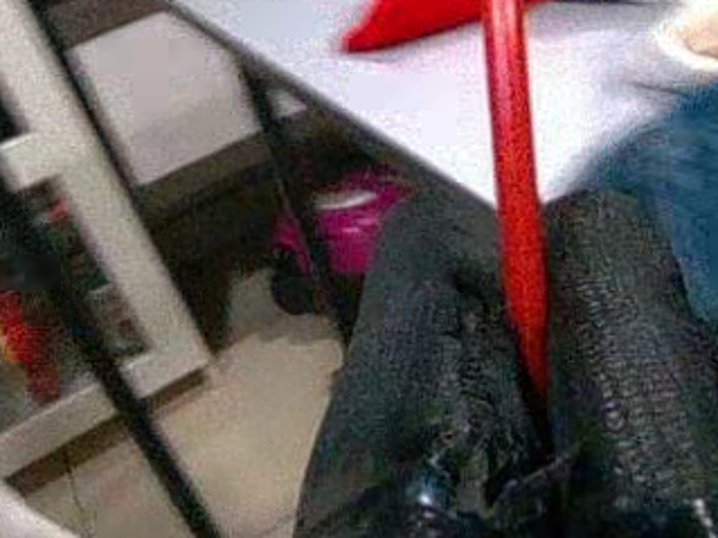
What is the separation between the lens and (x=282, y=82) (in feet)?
1.500

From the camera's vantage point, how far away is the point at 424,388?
0.207 feet

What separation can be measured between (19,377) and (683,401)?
126.5 centimetres

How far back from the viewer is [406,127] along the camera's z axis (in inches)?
13.94

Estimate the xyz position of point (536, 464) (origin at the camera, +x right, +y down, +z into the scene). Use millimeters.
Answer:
(12, 13, 64)

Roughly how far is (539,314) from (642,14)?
32.7cm

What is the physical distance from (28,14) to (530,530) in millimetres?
1089

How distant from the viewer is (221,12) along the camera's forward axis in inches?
22.81

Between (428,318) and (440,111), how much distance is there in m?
0.294

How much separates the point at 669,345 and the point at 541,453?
0.012m

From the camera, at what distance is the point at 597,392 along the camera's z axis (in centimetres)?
6.1

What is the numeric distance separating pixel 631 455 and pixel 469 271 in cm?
2.2

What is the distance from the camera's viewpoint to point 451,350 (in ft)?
0.216

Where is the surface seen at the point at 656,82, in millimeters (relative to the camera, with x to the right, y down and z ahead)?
(100, -63, 294)

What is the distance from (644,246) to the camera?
0.074m

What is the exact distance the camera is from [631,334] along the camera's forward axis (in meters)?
0.064

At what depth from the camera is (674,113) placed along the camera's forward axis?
0.628ft

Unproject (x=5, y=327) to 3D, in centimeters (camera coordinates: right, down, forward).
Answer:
(-43.0, 6.8, 118.1)
